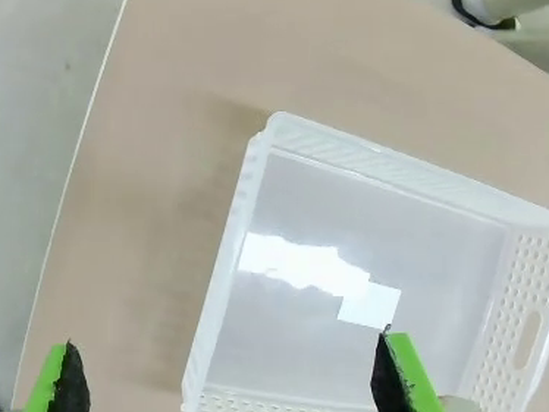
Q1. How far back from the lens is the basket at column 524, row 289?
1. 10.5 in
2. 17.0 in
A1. 2

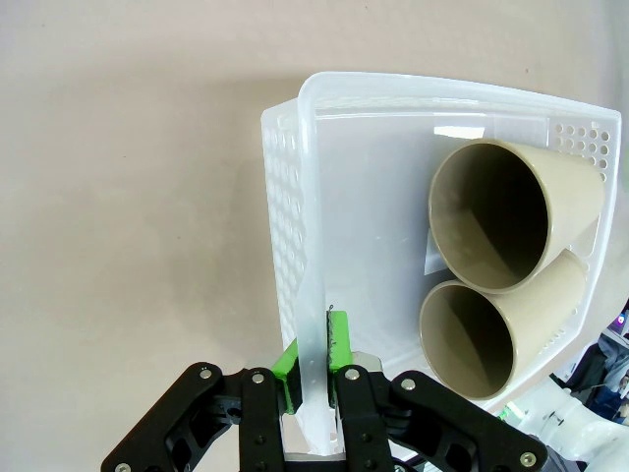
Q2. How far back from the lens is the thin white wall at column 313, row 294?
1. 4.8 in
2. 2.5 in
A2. 1

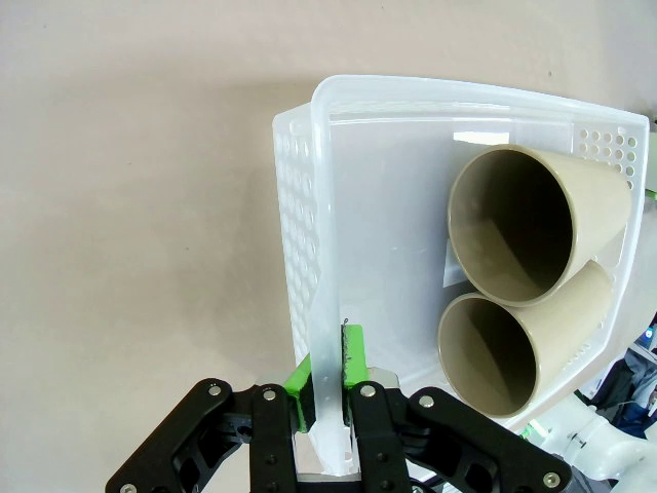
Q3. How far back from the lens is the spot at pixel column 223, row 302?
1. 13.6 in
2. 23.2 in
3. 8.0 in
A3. 3

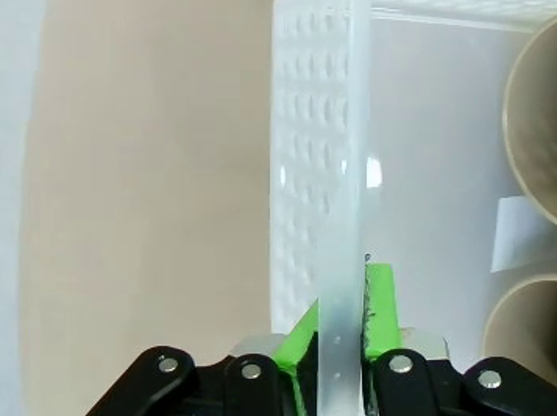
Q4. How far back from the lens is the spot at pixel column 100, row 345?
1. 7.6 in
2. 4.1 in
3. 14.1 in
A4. 3

